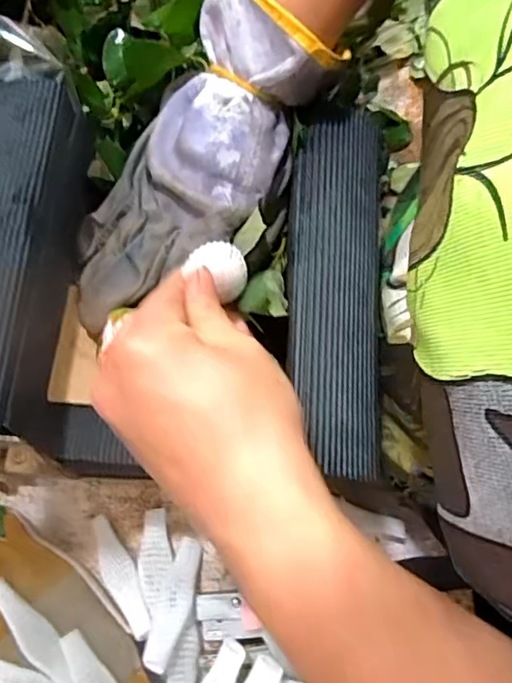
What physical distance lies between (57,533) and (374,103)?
1.665ft

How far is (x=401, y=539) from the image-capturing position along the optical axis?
42.2 centimetres

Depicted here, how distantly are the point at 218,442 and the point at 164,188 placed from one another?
0.615ft

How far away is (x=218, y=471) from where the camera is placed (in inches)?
7.50

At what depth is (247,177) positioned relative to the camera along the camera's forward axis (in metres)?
0.315

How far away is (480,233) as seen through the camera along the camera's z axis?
16.1 centimetres

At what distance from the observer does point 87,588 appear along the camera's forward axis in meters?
0.392

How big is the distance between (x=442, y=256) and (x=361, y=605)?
4.42 inches

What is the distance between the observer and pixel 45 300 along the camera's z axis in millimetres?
340

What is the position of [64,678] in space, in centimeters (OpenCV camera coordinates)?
(-13.4, 23.4, 36.5)

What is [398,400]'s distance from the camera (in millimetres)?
331

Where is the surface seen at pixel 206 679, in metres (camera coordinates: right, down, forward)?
(-0.036, 0.232, 0.370)

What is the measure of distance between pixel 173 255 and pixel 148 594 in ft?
0.806

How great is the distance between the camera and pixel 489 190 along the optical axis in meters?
0.160

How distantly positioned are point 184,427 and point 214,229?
15.7 centimetres

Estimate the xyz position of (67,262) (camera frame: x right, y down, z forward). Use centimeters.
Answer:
(-12.5, -5.2, 35.1)

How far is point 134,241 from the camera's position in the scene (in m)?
0.331
